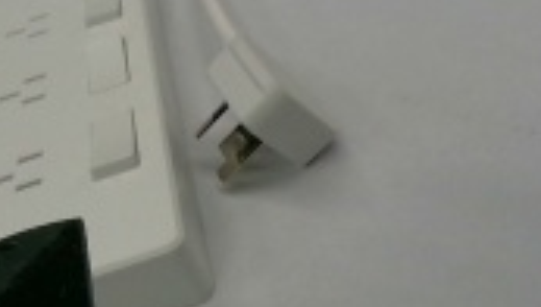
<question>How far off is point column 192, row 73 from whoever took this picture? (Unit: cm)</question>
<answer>~27.4 cm</answer>
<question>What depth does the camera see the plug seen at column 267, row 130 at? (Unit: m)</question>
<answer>~0.201 m</answer>
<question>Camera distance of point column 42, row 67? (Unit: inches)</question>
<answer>~10.0 in</answer>
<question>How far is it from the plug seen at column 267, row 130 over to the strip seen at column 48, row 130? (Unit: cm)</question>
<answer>~7.3 cm</answer>
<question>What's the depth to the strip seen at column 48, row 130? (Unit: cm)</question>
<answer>~22.5 cm</answer>
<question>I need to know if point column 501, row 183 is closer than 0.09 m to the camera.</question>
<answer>Nope</answer>
